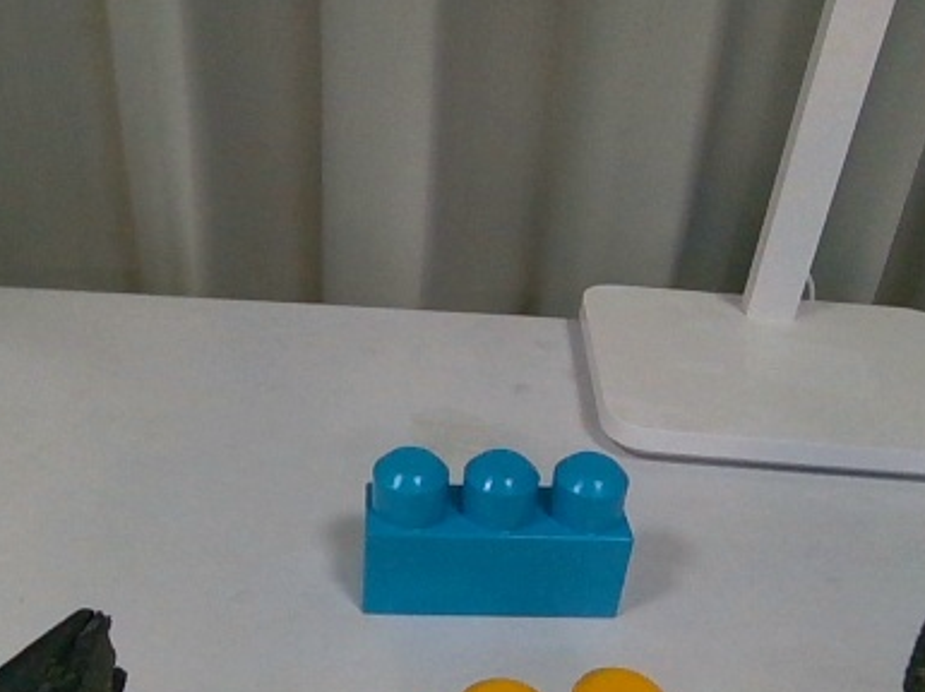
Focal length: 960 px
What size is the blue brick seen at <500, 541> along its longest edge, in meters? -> 0.094 m
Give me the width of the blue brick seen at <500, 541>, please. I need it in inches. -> 2.4 in
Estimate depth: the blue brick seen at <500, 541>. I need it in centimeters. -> 33.7 cm
